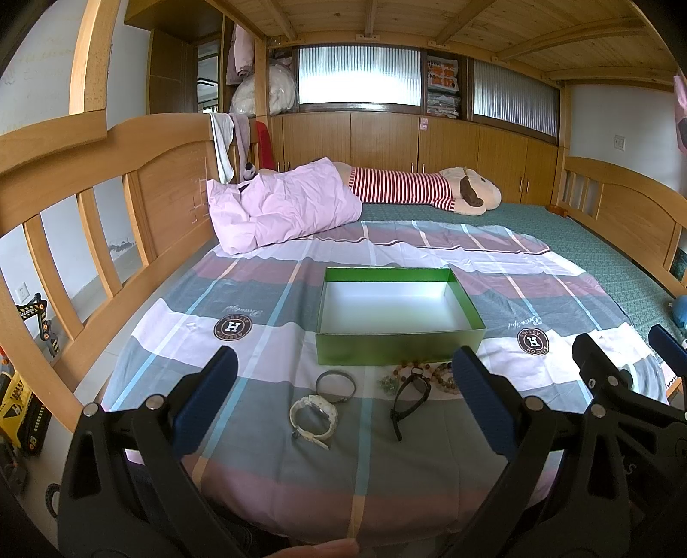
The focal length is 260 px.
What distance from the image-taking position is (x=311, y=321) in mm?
508

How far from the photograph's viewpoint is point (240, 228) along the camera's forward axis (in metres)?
0.738

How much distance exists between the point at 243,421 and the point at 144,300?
405 mm

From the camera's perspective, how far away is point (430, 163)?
1.364 m

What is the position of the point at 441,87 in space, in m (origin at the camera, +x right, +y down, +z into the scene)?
(0.633, -1.204, 1.322)

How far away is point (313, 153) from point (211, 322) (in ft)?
3.809

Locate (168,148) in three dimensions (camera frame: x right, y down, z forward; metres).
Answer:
(-0.462, -0.326, 0.527)

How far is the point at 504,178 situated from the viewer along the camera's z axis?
1.369 meters

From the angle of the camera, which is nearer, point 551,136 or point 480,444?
point 480,444

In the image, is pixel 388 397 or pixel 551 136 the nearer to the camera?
pixel 388 397

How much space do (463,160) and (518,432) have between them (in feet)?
5.256

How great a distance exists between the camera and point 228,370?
93 millimetres

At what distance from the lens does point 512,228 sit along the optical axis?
1.000 m

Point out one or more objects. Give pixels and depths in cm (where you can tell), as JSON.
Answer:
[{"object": "pink pillow", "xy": [284, 206], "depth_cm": 82.6}, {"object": "grey bangle", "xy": [336, 383]}, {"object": "black watch", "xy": [411, 395], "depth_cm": 35.4}, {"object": "striped plush toy", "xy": [430, 193], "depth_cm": 119.4}, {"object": "open green box", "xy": [399, 356], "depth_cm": 39.7}, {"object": "white watch", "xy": [312, 415], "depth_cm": 32.6}]

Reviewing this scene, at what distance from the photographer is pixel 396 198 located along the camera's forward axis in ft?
3.991

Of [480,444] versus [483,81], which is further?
[483,81]

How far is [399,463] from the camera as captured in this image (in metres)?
0.260

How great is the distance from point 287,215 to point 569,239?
1.267 m
